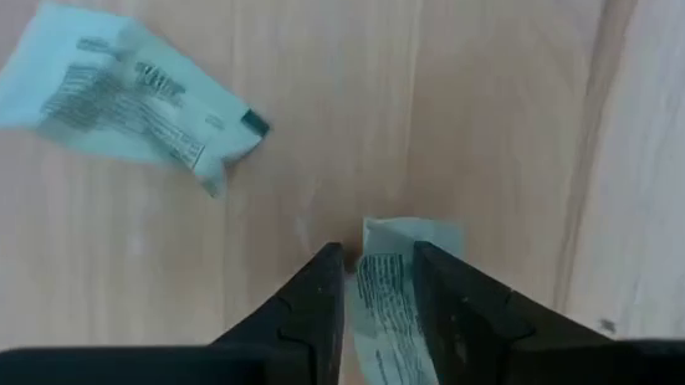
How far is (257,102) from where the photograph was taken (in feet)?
0.327

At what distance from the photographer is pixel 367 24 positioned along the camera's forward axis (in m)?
0.098

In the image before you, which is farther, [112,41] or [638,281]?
[638,281]

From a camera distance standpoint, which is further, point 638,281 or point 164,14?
point 638,281

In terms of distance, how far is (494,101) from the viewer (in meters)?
0.103

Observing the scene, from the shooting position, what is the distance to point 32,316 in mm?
106

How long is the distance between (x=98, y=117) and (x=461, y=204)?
0.092 meters

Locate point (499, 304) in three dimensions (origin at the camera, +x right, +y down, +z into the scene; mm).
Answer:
(27, 19, 70)

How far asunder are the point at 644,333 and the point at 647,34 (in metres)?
0.084

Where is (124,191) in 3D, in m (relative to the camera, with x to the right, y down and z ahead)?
(-0.056, 0.000, 0.102)

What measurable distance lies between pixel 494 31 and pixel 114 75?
0.305 feet

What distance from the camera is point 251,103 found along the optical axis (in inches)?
3.92

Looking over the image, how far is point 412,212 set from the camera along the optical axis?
107 mm

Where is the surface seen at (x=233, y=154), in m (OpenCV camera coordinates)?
(-0.027, -0.009, 0.100)

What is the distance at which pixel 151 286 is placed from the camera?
0.350 feet

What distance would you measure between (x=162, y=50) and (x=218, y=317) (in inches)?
2.77

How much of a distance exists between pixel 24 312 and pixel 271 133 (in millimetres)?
82

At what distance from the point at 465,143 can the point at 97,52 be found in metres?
0.093

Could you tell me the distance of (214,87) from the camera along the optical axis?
3.86 inches

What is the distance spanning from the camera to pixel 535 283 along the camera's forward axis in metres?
0.113
